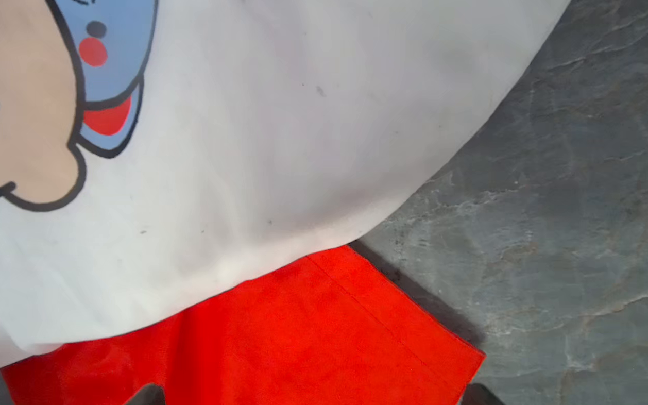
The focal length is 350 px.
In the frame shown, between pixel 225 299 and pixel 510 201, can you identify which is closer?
pixel 510 201

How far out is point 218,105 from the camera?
0.12m

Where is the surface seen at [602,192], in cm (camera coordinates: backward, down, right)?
(-14.5, -0.4, 11.3)

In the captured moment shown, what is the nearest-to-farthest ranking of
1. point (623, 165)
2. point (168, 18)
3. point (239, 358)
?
1. point (168, 18)
2. point (623, 165)
3. point (239, 358)

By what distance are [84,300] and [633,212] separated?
0.734ft

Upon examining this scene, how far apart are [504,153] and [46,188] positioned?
0.602ft

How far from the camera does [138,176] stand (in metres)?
0.12

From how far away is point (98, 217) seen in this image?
12.8 centimetres

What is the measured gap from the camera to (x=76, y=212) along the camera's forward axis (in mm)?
128

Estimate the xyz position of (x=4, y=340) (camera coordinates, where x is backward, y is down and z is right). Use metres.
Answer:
(-0.140, 0.054, -0.134)

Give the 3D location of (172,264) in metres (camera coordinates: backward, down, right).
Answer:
(-0.133, 0.022, -0.059)

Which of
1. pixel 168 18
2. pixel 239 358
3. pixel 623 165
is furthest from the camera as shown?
pixel 239 358

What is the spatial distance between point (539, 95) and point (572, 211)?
4.7 cm

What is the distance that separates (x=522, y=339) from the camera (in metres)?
0.16

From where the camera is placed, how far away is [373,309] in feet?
0.55

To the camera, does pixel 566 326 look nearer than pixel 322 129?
No

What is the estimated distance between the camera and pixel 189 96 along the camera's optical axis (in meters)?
0.12

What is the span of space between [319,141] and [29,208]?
11.4 cm

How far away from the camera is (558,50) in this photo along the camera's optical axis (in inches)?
5.49

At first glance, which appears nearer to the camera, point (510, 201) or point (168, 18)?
point (168, 18)

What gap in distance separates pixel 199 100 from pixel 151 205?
41 millimetres

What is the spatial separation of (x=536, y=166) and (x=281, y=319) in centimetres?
13.5

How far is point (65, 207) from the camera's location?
0.13 meters
